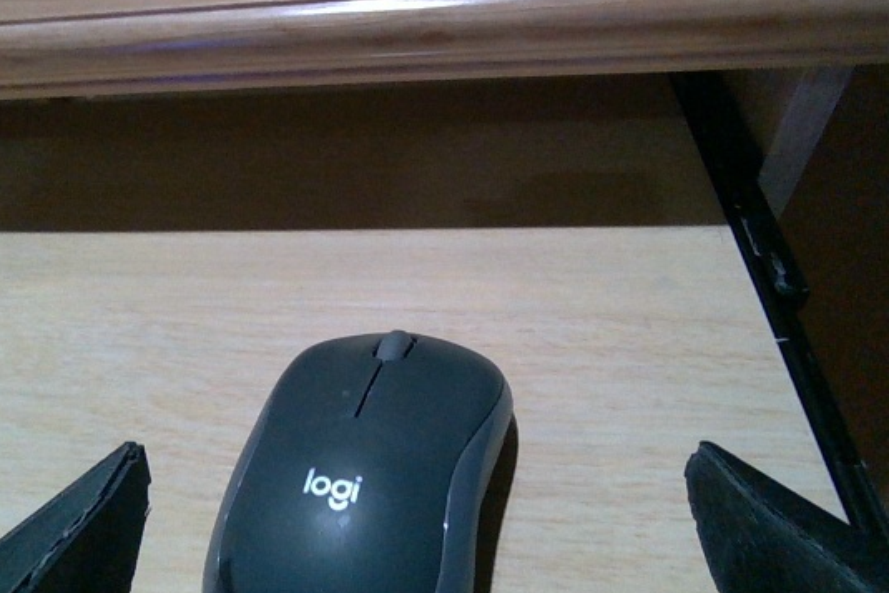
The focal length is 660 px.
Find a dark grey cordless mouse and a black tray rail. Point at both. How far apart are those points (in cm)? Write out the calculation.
Dark grey cordless mouse: pixel (361, 512), depth ≈ 12.3 cm
Black tray rail: pixel (773, 279), depth ≈ 19.2 cm
Offset in the image plane ≈ 13.0 cm
Depth offset = 19.2 - 12.3 = 6.9 cm
Straight-line distance = √(offset in the image plane² + depth offset²) = √(13.0² + 6.9²) = 14.7 cm
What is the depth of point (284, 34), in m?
0.202
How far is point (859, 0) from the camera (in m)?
0.175
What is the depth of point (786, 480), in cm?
15.2
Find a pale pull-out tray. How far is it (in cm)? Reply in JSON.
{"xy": [25, 347], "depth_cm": 21.9}
